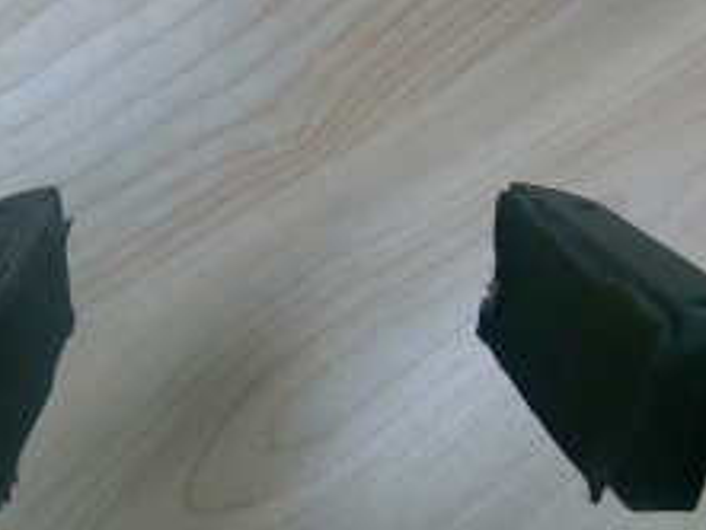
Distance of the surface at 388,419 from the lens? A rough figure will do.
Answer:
About 16 centimetres.
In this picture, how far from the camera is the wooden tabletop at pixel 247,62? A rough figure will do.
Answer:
About 16 centimetres.
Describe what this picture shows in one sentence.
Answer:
Two dark gripper fingers with worn, ragged edges are spread apart over a bare, light wood-grain surface.
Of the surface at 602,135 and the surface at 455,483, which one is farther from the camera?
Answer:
The surface at 602,135.
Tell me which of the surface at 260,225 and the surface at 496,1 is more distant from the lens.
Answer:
The surface at 496,1.
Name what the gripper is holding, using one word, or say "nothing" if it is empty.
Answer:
Nothing
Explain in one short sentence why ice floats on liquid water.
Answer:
Ice floats because it is less dense than liquid water.
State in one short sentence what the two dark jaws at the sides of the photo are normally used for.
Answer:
They are normally used to grip and hold objects.
